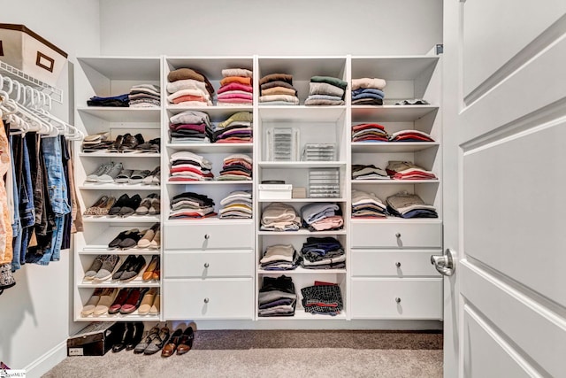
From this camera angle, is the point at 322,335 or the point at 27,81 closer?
the point at 27,81

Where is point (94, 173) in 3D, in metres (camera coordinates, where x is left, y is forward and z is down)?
(1.39, 2.05, -0.12)

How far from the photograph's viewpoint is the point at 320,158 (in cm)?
209

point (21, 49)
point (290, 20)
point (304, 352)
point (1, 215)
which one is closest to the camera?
point (1, 215)

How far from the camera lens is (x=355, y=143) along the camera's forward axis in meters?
1.94

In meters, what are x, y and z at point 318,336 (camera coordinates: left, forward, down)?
(-0.26, 2.06, 1.09)

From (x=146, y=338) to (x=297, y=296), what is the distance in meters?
1.12

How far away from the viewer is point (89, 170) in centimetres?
203

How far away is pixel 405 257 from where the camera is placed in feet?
6.25

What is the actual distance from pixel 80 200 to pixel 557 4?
94.2 inches

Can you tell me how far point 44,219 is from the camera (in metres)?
1.32

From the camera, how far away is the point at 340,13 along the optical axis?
226 centimetres

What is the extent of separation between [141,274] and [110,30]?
1944 mm

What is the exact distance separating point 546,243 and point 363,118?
71.7 inches

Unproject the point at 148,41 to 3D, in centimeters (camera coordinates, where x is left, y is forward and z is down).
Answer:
(110, 226, -120)

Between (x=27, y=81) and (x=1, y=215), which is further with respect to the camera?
(x=27, y=81)

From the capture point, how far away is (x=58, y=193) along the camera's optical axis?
138 cm

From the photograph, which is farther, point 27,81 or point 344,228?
point 344,228

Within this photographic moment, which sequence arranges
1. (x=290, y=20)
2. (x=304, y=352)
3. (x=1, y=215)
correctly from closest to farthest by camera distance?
(x=1, y=215) → (x=304, y=352) → (x=290, y=20)

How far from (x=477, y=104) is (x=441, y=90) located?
56.7 inches

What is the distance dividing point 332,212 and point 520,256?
4.78 ft

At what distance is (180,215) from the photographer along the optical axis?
6.42 ft

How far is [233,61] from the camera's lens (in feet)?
6.47
